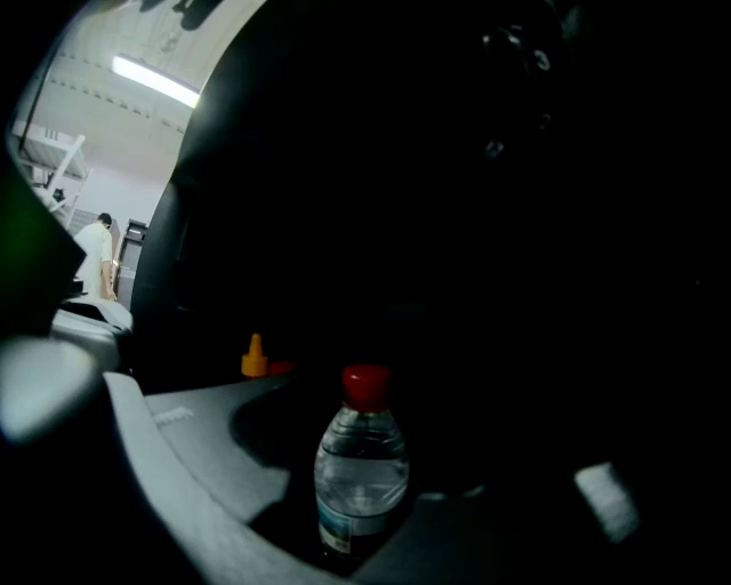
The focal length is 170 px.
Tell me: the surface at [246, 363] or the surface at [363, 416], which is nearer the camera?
the surface at [363, 416]
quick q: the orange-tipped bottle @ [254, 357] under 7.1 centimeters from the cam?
no
